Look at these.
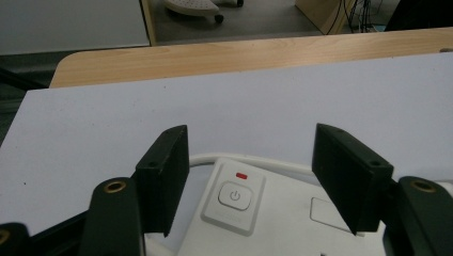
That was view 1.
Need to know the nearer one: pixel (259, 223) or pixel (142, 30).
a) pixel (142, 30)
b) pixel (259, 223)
b

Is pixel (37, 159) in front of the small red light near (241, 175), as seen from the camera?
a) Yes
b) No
b

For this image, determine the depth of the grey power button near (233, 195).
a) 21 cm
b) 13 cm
b

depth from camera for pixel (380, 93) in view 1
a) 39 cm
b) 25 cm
b

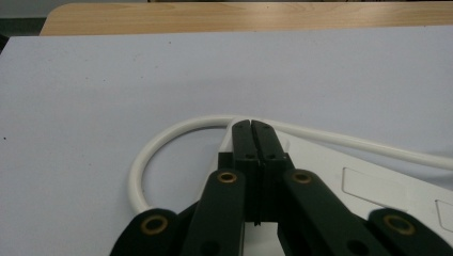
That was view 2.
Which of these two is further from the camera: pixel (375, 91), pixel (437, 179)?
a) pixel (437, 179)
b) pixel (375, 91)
b

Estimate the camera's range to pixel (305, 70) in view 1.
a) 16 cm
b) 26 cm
b

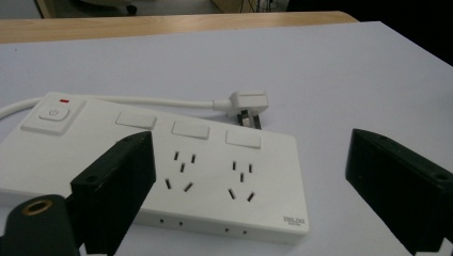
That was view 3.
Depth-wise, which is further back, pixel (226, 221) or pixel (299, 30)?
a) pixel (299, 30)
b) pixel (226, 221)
a

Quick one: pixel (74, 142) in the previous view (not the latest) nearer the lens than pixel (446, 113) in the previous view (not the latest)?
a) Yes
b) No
a

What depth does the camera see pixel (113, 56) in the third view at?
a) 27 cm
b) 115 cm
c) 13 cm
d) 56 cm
a

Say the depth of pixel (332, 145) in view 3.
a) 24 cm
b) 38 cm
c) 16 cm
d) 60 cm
a

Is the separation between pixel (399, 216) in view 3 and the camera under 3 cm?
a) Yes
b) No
b

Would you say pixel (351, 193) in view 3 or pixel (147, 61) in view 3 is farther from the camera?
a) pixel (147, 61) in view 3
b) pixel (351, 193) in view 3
a

